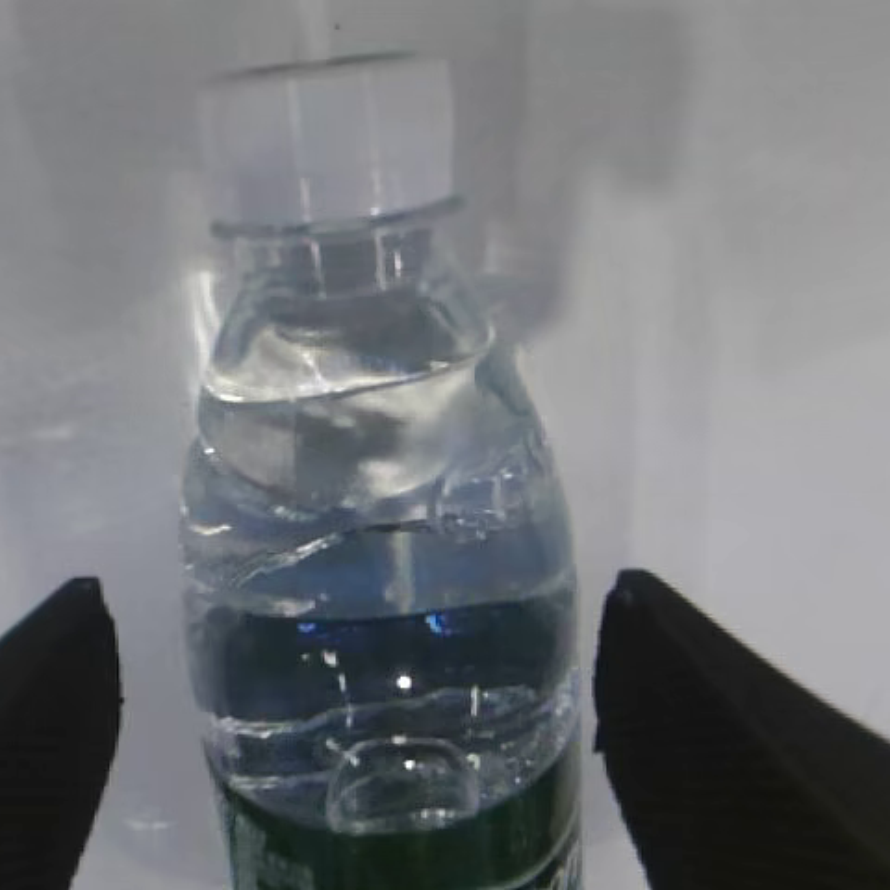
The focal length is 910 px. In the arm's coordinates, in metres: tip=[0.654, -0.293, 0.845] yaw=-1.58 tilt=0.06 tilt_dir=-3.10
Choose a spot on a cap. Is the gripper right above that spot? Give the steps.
Cap: pixel (323, 130)
Going straight down, the gripper lands at: (350, 598)
Error right in the picture ≈ -0.003 m
Error up in the picture ≈ 0.051 m
Picture right, in the arm's axes = (cos(yaw), sin(yaw)) = (cos(-1.58), sin(-1.58)) = (-0.009, -1.000)
Picture up, in the arm's axes = (-sin(yaw), cos(yaw)) = (1.000, -0.009)
Move = error right * picture right + error up * picture up = -0.003 * (-0.009, -1.000) + 0.051 * (1.000, -0.009) = (0.051, 0.003) m
New position = tip + move = (0.654, -0.293) + (0.051, 0.003) = (0.705, -0.290) m
Length of the move = sqrt(0.051^2 + 0.003^2) = 0.051 m
Lined up (within 0.02 m)? 0.051 >= 0.02, so no
